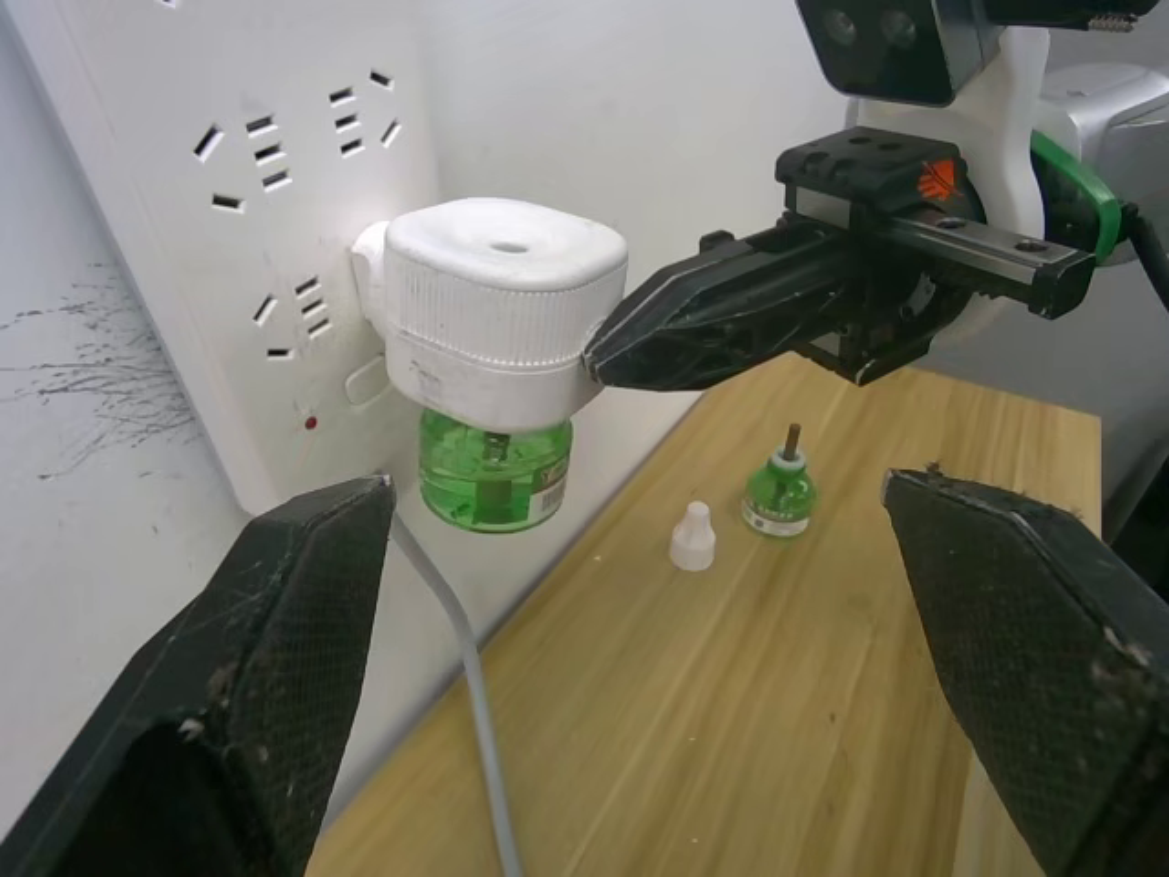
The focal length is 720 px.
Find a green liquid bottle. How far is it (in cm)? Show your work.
Pixel: (488, 470)
Edge pixels: (420, 469), (565, 478)
Apparent size = sqrt((565 - 420)**2 + (478 - 469)**2) = 145 px
True size ~ 4.1 cm
Distance = focal length * true size / apparent size = 720 * 4.1 / 145 = 20.4 cm
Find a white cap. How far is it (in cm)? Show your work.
Pixel: (691, 539)
Edge pixels: (692, 503), (692, 570)
Apparent size = 570 - 503 = 67 px
True size ~ 4.0 cm
Distance = focal length * true size / apparent size = 720 * 4.0 / 67 = 43.0 cm
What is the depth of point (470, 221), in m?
0.181
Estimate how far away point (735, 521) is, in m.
0.454
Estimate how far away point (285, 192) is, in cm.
17.0
